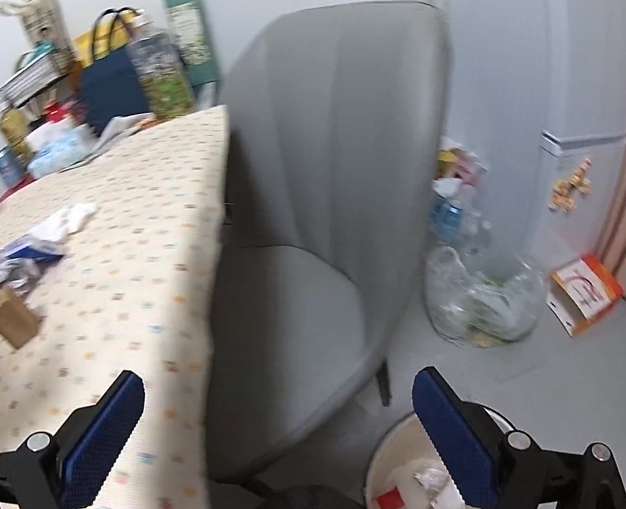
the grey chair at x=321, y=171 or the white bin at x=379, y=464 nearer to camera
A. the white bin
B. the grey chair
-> A. the white bin
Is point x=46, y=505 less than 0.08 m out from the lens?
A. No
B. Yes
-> B. Yes
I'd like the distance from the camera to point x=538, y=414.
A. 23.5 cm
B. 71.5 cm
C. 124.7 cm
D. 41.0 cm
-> B. 71.5 cm
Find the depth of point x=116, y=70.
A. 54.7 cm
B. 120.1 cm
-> A. 54.7 cm
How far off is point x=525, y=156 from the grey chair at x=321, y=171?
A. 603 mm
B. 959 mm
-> A. 603 mm
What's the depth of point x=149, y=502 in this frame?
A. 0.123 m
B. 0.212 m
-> A. 0.123 m
